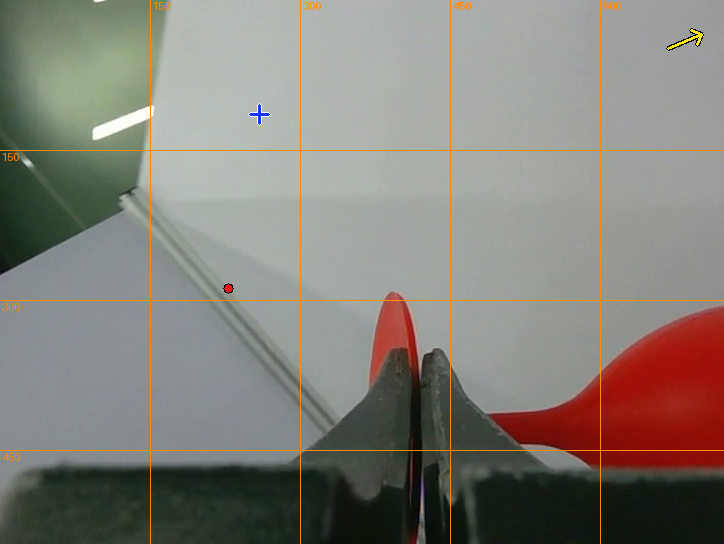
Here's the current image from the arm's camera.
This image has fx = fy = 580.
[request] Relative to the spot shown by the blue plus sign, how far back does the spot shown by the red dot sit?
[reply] The spot shown by the red dot is 32.6 cm farther back.
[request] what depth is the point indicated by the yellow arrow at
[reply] It's about 32.2 cm away.
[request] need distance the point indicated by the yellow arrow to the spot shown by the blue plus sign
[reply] Roughly 47.0 cm in a straight line.
